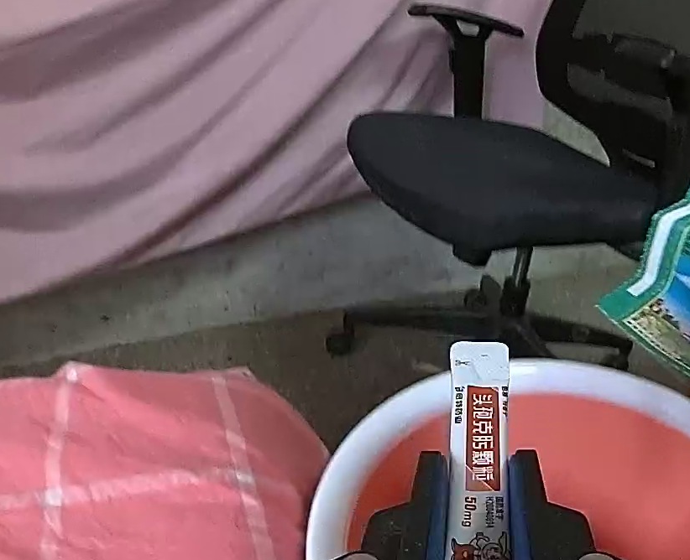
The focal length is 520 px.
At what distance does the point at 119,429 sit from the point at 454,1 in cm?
94.6

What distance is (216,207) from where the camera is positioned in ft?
3.15

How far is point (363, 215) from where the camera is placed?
1.15m

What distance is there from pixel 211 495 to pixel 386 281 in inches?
41.56

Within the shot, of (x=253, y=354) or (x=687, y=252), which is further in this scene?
(x=253, y=354)

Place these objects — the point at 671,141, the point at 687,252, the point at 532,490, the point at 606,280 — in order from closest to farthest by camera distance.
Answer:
1. the point at 532,490
2. the point at 687,252
3. the point at 671,141
4. the point at 606,280

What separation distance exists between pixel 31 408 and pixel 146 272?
83.2cm

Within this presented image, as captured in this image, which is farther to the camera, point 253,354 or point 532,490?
point 253,354

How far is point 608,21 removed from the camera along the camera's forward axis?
74.5 centimetres

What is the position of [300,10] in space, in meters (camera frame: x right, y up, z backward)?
(-0.105, 0.490, -0.853)

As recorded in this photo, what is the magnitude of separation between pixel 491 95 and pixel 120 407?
937 millimetres

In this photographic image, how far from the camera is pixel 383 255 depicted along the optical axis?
1220mm

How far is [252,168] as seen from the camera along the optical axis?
0.94 meters

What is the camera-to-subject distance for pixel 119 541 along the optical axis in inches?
7.52

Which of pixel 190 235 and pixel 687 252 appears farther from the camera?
pixel 190 235

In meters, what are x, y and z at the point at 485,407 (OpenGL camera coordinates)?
(0.034, -0.031, -0.119)

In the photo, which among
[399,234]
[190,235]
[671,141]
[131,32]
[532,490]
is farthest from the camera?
[399,234]

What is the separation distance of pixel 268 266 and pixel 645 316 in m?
1.03

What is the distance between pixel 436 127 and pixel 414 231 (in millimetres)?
429

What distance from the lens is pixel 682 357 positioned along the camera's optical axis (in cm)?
14.2

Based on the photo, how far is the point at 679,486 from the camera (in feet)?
0.87

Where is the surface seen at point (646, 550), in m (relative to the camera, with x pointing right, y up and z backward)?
(0.202, -0.188, -0.275)

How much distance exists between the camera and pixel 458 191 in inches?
22.04
